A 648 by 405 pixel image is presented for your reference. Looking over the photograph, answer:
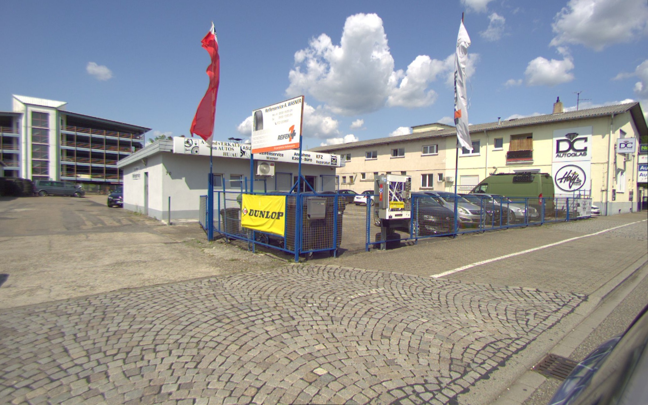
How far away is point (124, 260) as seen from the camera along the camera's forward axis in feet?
21.8

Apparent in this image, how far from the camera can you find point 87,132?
261ft

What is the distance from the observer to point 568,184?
2634cm

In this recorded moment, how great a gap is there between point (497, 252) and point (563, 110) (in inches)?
1140

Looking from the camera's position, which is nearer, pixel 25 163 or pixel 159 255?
pixel 159 255

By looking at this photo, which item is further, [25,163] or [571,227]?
[25,163]

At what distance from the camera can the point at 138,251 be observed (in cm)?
781

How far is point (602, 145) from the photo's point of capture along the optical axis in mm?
24794

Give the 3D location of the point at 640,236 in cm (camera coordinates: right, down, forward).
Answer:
(1160, 132, 1212)

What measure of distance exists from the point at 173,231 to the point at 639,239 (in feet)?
51.7

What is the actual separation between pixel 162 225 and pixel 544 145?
2917 centimetres

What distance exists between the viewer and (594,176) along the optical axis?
25.1 m

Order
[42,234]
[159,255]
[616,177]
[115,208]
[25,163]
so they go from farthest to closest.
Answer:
[25,163] → [616,177] → [115,208] → [42,234] → [159,255]

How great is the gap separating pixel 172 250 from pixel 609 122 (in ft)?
99.7

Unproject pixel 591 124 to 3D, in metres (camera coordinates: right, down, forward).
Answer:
(20.48, -5.38, 25.25)

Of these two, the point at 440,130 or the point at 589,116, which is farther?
the point at 440,130

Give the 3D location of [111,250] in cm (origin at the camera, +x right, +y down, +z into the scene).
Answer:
(-489, 117, 789)

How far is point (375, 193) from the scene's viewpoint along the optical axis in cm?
800

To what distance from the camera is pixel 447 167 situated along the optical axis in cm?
3437

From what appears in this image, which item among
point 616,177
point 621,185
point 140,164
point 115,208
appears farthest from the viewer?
point 621,185

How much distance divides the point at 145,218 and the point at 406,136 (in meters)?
31.0

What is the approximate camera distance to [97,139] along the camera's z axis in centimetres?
6946

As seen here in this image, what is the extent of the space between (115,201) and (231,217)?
54.2ft
